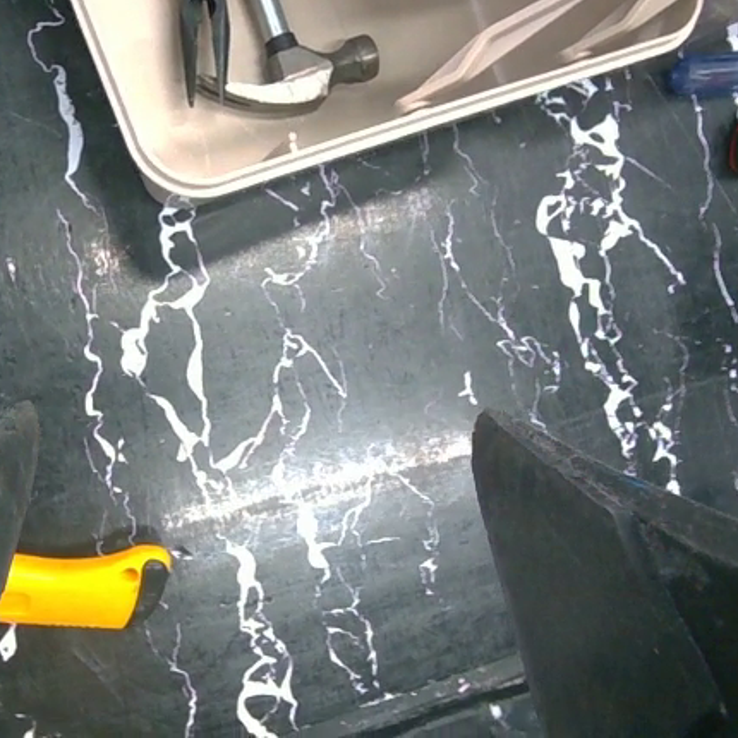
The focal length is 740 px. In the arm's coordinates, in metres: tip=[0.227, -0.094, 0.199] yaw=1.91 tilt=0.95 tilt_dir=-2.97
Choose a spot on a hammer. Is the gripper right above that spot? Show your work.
Hammer: at (287, 62)
Where the gripper would land: (164, 393)
Error right in the picture ≈ 0.050 m
Error up in the picture ≈ 0.145 m
Picture right, in the arm's axes = (cos(yaw), sin(yaw)) = (cos(1.91), sin(1.91)) = (-0.333, 0.943)
Picture up, in the arm's axes = (-sin(yaw), cos(yaw)) = (-0.943, -0.333)
Move = error right × picture right + error up × picture up = 0.050 × (-0.333, 0.943) + 0.145 × (-0.943, -0.333) = (-0.153, -0.001) m
Goal = tip + move = (0.227, -0.094) + (-0.153, -0.001) = (0.074, -0.095) m
Distance to move = √((-0.153)² + (-0.001)²) = 0.153 m
Lined up (within 0.02 m)? 0.153 ≥ 0.02, so no
